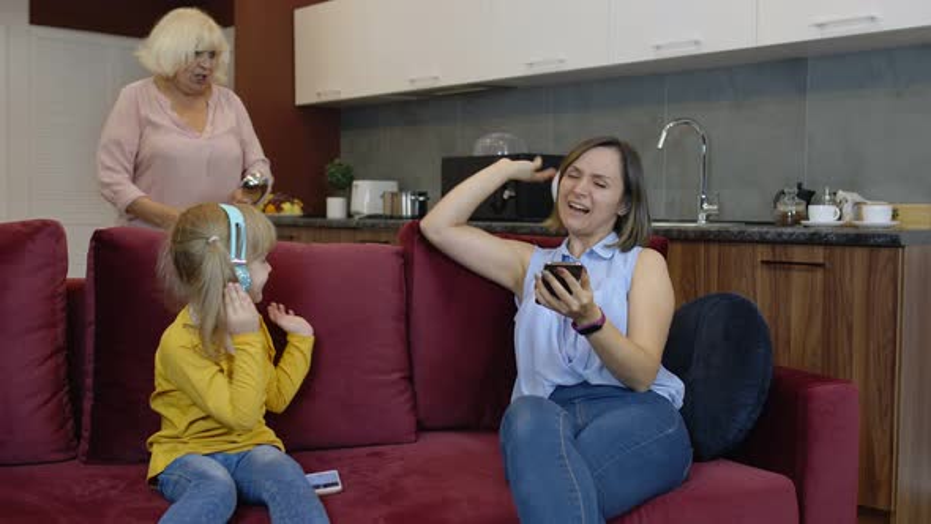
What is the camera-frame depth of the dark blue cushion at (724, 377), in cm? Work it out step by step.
Opposite edges: (717, 293), (717, 458)
Real size across the view: about 33.9 cm
Size in pixels = 458 - 293 = 165 px
Focal length: about 980 px
Distance = focal length * real size / size in pixels = 980 * 33.9 / 165 = 201.3 cm
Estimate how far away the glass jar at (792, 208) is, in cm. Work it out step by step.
Opposite edges: (790, 186), (790, 225)
Real size across the view: about 14.2 cm
Size in pixels = 225 - 186 = 39 px
Distance = focal length * real size / size in pixels = 980 * 14.2 / 39 = 356.8 cm
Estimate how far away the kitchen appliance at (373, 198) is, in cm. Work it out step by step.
Opposite edges: (350, 190), (398, 190)
Real size across the view: about 25.9 cm
Size in pixels = 398 - 350 = 48 px
Distance = focal length * real size / size in pixels = 980 * 25.9 / 48 = 528.8 cm
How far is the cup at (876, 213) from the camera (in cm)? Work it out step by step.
Opposite edges: (859, 213), (893, 213)
Real size across the view: about 11.0 cm
Size in pixels = 893 - 859 = 34 px
Distance = focal length * real size / size in pixels = 980 * 11.0 / 34 = 317.1 cm
